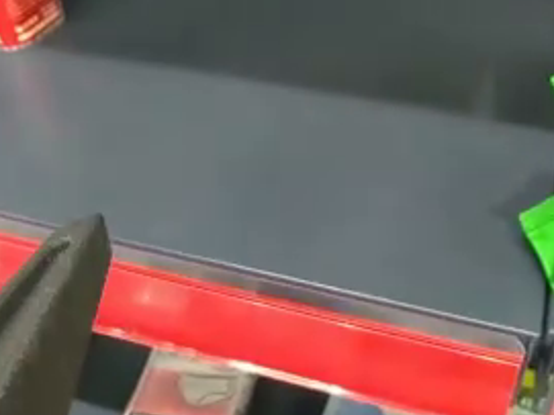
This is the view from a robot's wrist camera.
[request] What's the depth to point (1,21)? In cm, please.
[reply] 42
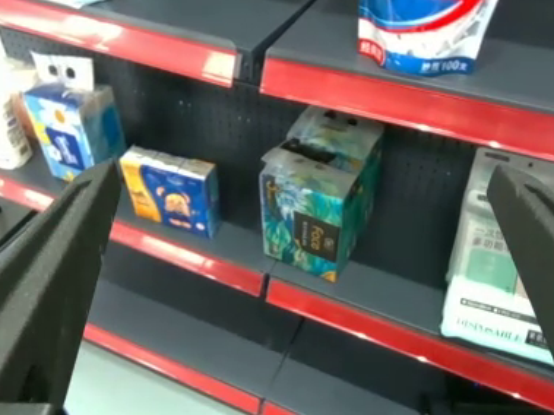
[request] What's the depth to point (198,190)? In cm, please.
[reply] 76
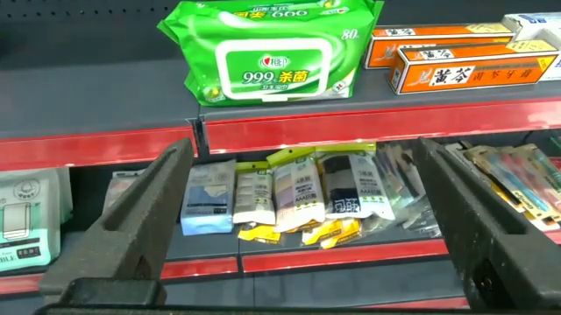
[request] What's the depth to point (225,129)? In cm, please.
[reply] 33
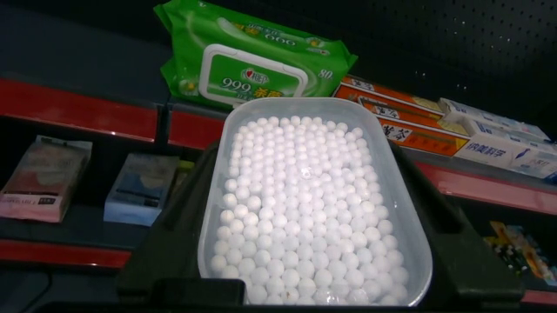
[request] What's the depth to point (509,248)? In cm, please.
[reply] 100
